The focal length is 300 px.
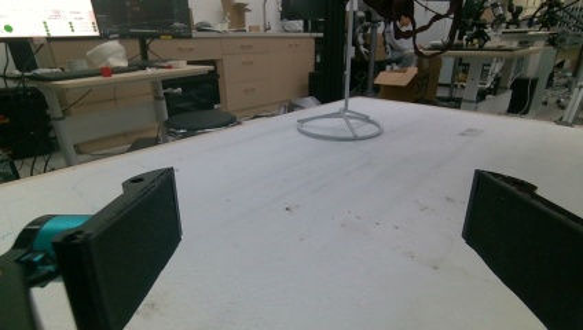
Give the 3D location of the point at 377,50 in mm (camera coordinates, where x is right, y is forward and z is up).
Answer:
(979, 3399, 1312)

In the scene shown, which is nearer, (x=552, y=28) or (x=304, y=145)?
(x=304, y=145)

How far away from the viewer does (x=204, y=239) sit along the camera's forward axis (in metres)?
0.222

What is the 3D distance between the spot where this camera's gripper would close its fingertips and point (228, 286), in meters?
0.105

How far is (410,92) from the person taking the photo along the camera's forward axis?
87.13 inches

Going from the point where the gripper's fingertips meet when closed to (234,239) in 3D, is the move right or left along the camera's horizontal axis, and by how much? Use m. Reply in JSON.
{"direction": "left", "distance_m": 0.052}

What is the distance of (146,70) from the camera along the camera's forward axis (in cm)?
143.5

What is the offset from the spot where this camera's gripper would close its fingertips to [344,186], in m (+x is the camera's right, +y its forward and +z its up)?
(0.043, 0.184, -0.014)

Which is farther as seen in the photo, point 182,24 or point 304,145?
point 182,24

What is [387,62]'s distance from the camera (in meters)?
3.388

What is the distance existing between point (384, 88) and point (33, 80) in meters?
2.061

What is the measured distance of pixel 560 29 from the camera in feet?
7.213

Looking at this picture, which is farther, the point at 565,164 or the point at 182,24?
the point at 182,24

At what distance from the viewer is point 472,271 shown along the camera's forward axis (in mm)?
187

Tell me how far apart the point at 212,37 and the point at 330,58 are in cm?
107.2

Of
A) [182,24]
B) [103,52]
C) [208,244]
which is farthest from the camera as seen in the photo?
[182,24]

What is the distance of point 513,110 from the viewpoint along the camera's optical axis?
107.30 inches

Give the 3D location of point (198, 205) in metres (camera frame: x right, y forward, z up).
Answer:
(-0.084, 0.269, -0.036)

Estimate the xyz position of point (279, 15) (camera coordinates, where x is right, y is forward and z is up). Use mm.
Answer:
(-133, 3326, 1669)

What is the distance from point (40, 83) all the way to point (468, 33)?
2460mm

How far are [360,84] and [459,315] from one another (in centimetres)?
355.8

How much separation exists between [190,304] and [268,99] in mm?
3169

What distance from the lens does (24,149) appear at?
2098mm

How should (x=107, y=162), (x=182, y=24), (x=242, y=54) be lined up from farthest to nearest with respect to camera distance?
(x=242, y=54) > (x=182, y=24) > (x=107, y=162)

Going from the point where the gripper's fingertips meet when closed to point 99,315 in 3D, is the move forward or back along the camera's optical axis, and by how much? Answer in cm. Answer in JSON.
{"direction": "back", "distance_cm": 5.7}

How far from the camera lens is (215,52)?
268.7 centimetres
